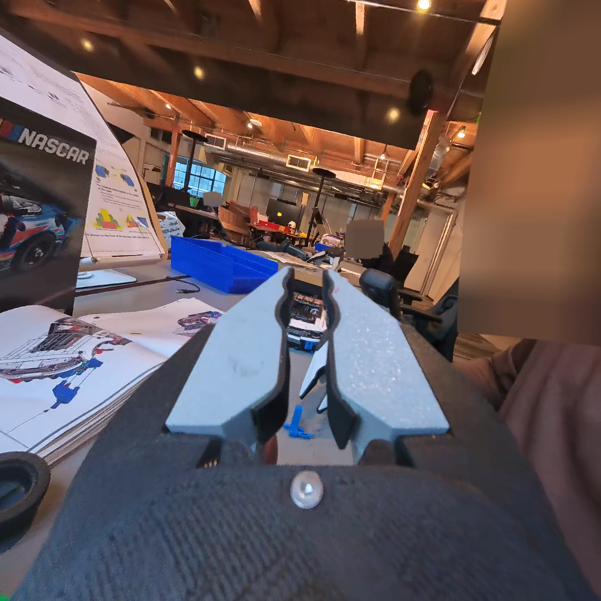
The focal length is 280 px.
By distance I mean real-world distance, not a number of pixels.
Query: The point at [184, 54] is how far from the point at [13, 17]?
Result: approx 3.12 meters
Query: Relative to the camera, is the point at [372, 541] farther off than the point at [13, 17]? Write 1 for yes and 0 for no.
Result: 0
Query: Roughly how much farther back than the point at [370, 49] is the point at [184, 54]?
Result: The point at [184, 54] sits 0.74 meters further back.
